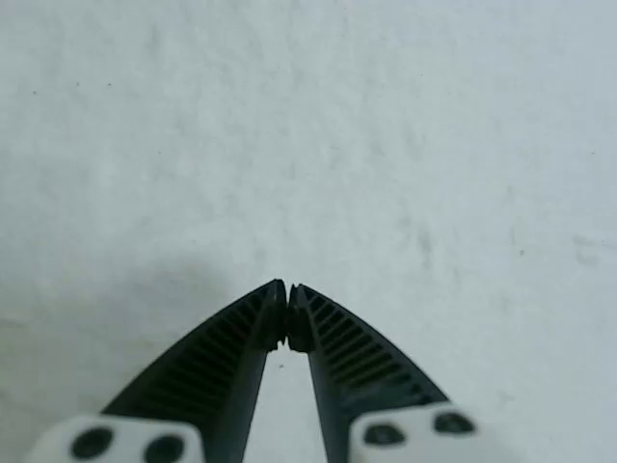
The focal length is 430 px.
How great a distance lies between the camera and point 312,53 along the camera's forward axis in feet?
0.681

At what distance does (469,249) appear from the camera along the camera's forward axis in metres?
0.204

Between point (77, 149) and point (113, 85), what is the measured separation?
3.1cm

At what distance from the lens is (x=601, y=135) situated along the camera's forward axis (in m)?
0.252

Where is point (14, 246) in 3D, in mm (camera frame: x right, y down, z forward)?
(-107, 5, 152)

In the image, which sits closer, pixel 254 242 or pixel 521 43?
pixel 254 242

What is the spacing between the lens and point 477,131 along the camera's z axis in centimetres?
22.5

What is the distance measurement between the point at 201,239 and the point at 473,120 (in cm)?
15.0

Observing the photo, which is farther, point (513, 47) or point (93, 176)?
point (513, 47)

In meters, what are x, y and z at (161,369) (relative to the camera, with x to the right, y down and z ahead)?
(-0.035, 0.030, 0.095)

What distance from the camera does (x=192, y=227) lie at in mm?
174

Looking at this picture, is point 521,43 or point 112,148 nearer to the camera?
point 112,148

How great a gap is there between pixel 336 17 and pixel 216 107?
0.263 feet

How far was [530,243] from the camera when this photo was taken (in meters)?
0.215

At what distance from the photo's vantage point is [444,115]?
8.73 inches

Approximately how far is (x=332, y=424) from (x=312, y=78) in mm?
160

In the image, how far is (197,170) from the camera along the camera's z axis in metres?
0.177

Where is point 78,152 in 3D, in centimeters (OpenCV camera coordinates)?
(-9.3, -3.0, 16.7)

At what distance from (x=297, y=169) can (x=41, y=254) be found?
0.102 meters

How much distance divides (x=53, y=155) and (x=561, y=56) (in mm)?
271

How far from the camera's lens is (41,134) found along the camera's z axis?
6.47 inches
